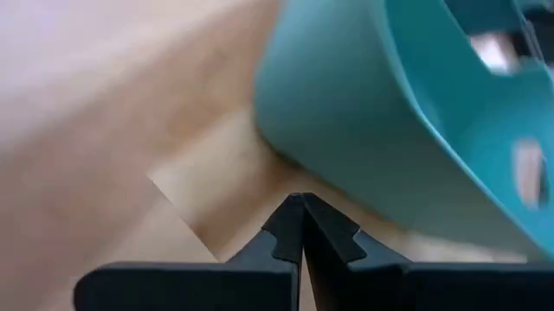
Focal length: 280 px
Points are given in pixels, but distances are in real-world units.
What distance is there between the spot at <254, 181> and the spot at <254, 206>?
It's about 12 mm.
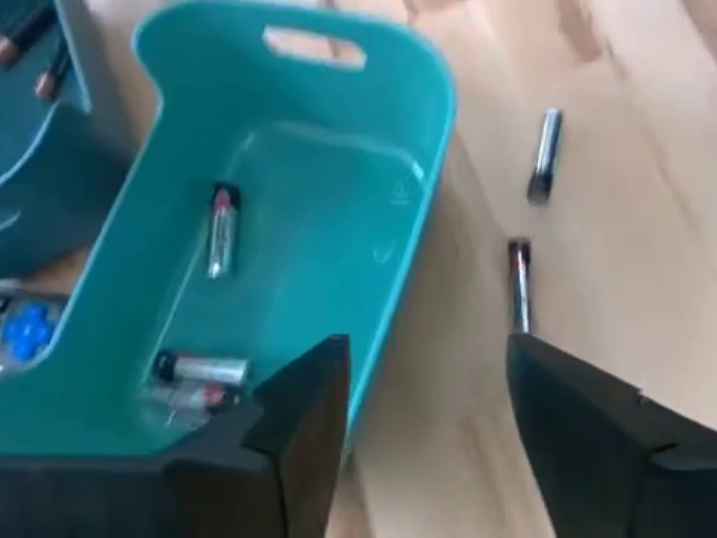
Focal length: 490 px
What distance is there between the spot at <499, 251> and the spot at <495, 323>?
It's about 35 mm.
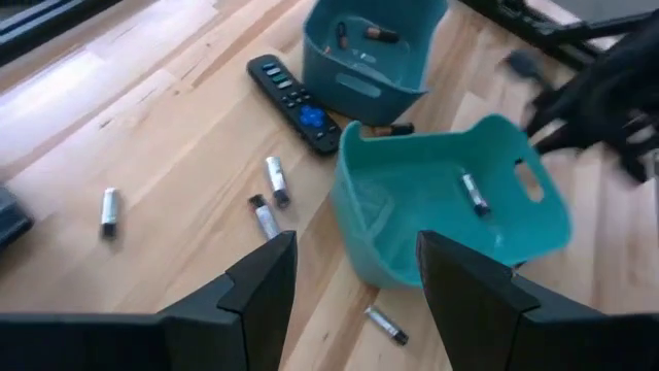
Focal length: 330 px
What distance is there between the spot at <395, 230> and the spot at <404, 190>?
It's about 50 mm.
